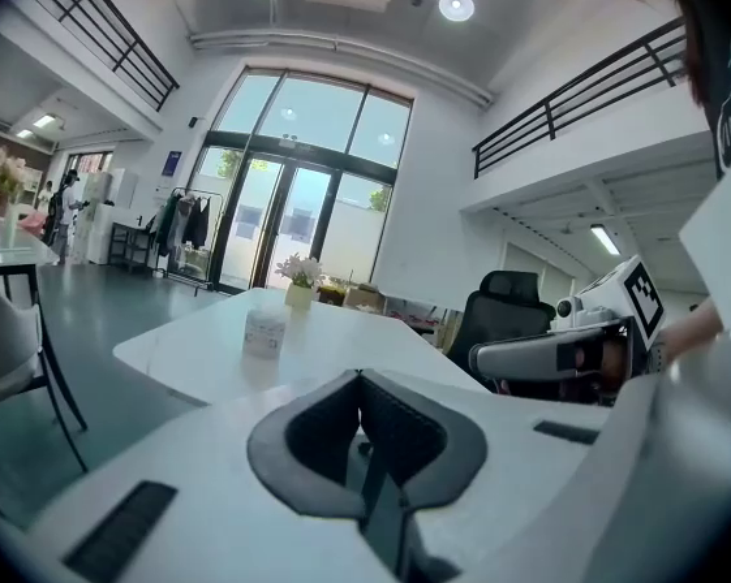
### Which one is more in the foreground, the surface at 403,272 or the surface at 431,368?
the surface at 431,368

### In this picture, how far from the camera is the surface at 439,132? Use centimetres. Roughly is fine.
284cm

### Depth reading at the surface at 464,111? Use centimetres. Roughly is fine.
283cm

### I want to know how far the surface at 408,182 is from the camera. Use centimetres. Roughly is fine.
290cm

### Tell me the distance between the surface at 431,368 and the surface at 408,182. Use centimetres. Roughly is fine.
317cm

### the depth at the surface at 284,168? Use centimetres. Roughly is fine.
276cm

### In this photo, does the surface at 442,257 lie less than 700cm from the point the shot was taken from?
yes

